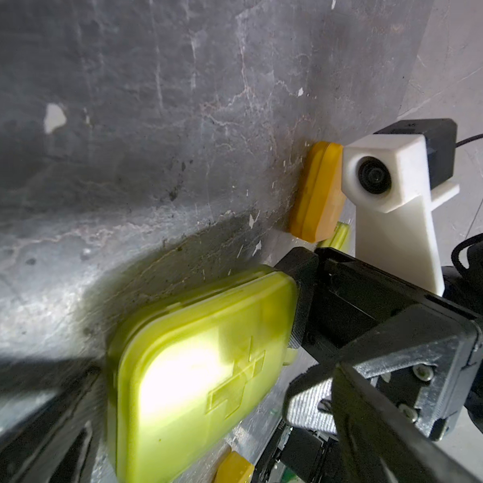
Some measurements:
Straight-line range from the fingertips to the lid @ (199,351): 0.012 metres.
